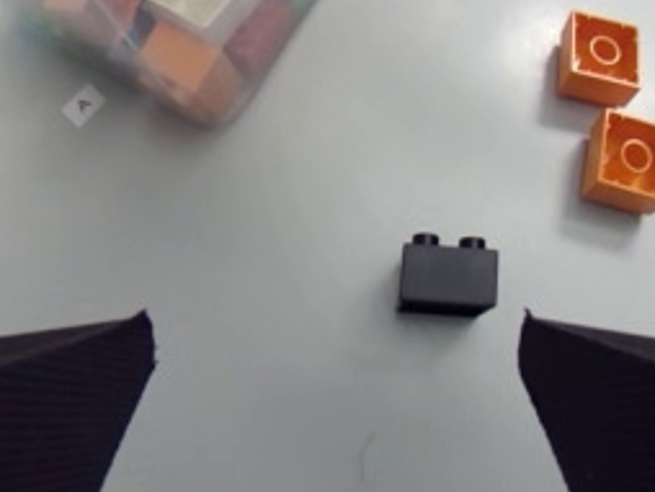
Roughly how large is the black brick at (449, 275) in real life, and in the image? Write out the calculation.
True span ≈ 3.1 cm
Edge pixels: (401, 272), (496, 278)
Span in the image = √((496 - 401)² + (278 - 272)²) = 95 px
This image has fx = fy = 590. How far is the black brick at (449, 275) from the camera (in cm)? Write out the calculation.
Depth = focal length · true span / span in the image = 590 · 3.1 / 95 = 19.3 cm
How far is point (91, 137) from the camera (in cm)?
24.1
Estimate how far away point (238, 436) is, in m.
0.198
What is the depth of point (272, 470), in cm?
19.4
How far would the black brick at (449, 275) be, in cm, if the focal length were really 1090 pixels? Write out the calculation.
Depth = focal length · true span / span in the image = 1090 · 3.1 / 95 = 35.6 cm
